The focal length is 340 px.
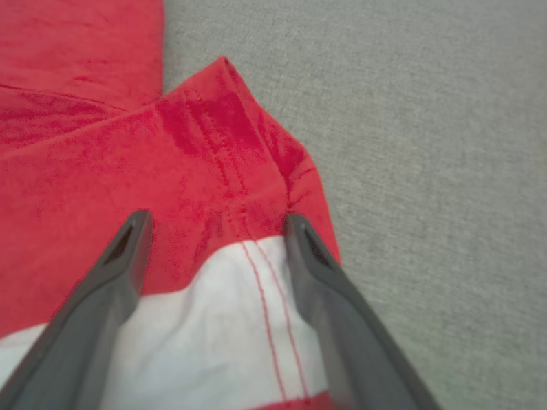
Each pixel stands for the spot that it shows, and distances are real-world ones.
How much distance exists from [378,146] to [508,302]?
7.3cm

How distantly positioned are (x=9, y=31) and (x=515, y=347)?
237 mm

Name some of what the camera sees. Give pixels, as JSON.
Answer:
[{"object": "white band", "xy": [210, 344]}]

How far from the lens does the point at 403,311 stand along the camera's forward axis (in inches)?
4.67

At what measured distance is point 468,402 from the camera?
0.356 ft

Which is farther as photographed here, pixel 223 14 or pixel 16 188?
pixel 223 14

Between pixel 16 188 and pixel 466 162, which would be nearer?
pixel 16 188

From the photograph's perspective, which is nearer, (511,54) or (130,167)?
(130,167)

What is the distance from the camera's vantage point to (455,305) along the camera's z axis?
123 mm

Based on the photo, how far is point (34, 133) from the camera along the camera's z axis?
122mm

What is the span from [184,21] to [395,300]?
178 millimetres

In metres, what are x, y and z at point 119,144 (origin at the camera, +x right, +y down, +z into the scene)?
(-0.059, -0.024, 0.123)

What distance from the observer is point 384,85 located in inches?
6.90

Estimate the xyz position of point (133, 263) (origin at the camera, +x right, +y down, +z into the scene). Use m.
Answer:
(-0.035, 0.015, 0.082)

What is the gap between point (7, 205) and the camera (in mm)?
105

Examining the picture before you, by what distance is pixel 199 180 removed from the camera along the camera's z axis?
122 mm

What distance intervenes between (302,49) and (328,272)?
140mm

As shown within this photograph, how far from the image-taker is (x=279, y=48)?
0.182 m
